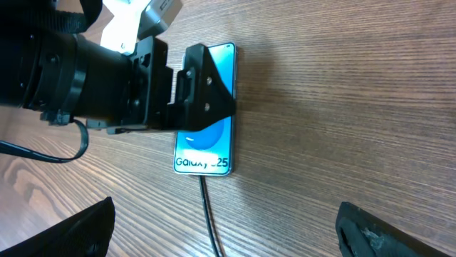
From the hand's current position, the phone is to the left.
